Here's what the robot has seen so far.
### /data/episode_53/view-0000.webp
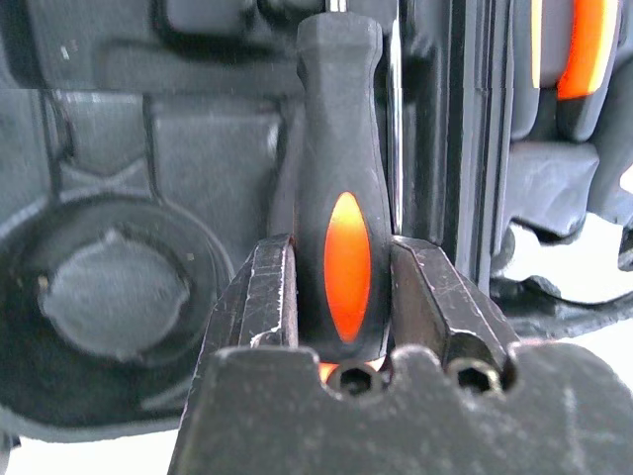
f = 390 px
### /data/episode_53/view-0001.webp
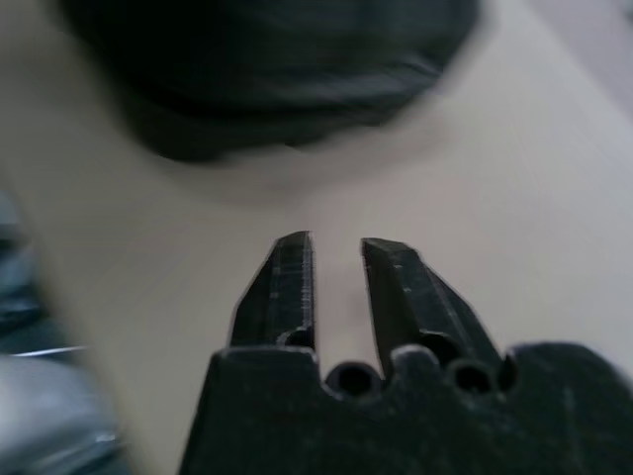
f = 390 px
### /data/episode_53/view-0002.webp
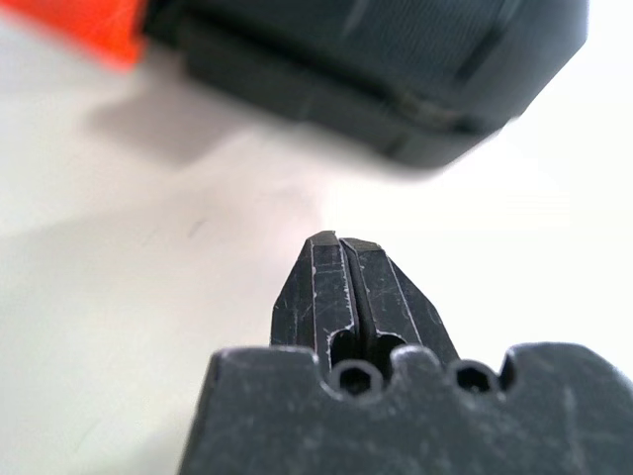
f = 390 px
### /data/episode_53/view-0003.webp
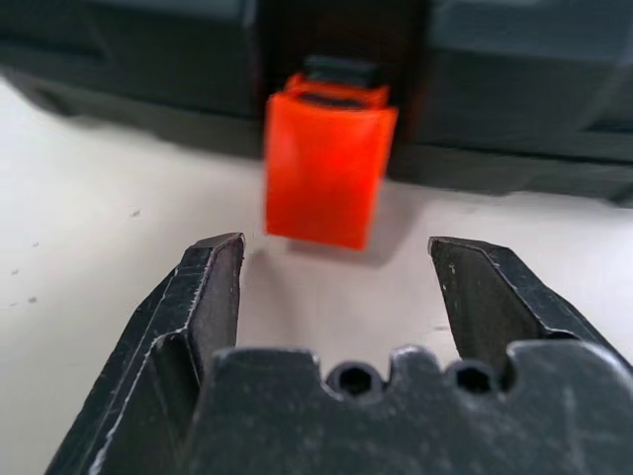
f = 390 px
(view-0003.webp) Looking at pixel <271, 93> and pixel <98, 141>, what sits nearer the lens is pixel <271, 93>.
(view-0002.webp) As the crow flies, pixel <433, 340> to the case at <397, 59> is 0.079 metres.
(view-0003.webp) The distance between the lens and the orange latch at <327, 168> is 0.094 metres.
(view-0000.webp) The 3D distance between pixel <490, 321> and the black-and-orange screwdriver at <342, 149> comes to 0.045 metres.
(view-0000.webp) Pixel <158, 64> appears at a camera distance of 0.101 metres.
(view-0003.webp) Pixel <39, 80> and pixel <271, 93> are 0.070 metres apart.
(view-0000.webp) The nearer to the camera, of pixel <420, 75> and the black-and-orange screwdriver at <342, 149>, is the black-and-orange screwdriver at <342, 149>.
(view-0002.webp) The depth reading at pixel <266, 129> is 0.136 metres.
